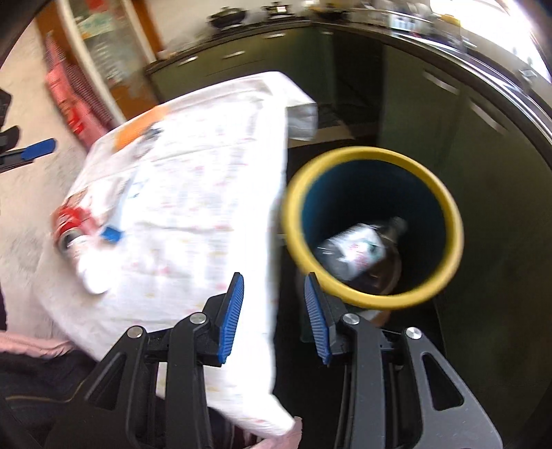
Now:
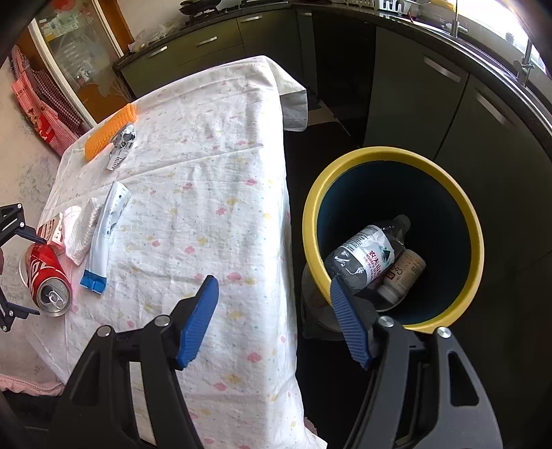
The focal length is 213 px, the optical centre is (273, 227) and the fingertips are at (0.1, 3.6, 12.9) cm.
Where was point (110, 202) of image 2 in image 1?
[135, 178]
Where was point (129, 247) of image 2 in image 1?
[147, 209]
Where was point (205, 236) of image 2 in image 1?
[205, 200]
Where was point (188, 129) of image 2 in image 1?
[206, 128]
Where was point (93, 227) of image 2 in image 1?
[119, 195]
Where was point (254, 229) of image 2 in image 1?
[243, 196]
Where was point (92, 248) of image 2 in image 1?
[116, 210]
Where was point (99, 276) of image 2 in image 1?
[118, 231]
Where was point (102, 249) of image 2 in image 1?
[124, 210]
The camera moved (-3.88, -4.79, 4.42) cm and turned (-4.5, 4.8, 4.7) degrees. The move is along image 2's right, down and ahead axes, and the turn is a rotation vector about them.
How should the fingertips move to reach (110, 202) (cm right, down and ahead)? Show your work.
Match in image 1: (135, 178)
Lens distortion: too large to triangulate
Estimated depth ≈ 18.3 cm
Right of the camera ≈ -17.9 cm
Down from the camera ≈ -2.7 cm
Offset = (right, down, depth) - fingertips = (-17.9, -2.7, 18.3) - (0.1, 3.6, 12.9) = (-18.0, -6.3, 5.4) cm
Is that point where the fingertips would close? no
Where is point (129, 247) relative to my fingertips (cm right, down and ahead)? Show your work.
Match in image 1: (147, 209)
Lens distortion: too large to triangulate
Estimated depth ≈ 18.6 cm
Right of the camera ≈ -15.1 cm
Down from the camera ≈ 2.1 cm
Offset = (right, down, depth) - fingertips = (-15.1, 2.1, 18.6) - (0.1, 3.6, 12.9) = (-15.2, -1.5, 5.7) cm
Is that point where the fingertips would close? no
